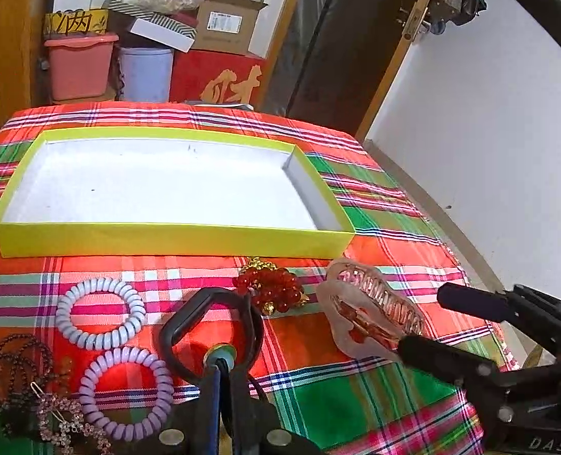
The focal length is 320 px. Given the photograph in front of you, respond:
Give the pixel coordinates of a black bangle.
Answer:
[209, 301]

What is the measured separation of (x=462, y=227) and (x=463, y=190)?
21.6cm

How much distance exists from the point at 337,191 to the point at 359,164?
0.418ft

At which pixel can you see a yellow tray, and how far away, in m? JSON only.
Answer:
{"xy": [174, 237], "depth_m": 0.201}

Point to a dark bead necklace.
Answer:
(18,374)

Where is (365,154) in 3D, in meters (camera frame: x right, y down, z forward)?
(0.151, -0.132, 0.533)

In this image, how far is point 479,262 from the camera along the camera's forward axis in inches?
60.73

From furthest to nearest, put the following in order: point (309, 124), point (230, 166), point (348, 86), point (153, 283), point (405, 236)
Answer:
point (348, 86) > point (309, 124) > point (405, 236) > point (230, 166) > point (153, 283)

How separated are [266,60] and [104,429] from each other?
1385 millimetres

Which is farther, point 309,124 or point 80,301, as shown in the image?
point 309,124

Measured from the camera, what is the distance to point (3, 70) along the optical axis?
16.35 inches

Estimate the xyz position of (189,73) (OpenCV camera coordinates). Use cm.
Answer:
(-30.5, -58.9, 103.8)

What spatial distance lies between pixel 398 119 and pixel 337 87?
0.443 meters

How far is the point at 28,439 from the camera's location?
9.0 centimetres

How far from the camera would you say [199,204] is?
26.8 cm

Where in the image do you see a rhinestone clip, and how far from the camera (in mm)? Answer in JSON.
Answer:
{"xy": [72, 426], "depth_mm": 101}

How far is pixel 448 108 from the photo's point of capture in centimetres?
160.7

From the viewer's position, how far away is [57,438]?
0.093 m

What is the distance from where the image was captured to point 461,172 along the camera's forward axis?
5.297ft

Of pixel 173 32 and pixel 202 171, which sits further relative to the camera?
pixel 173 32

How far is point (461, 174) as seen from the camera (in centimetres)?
161.9
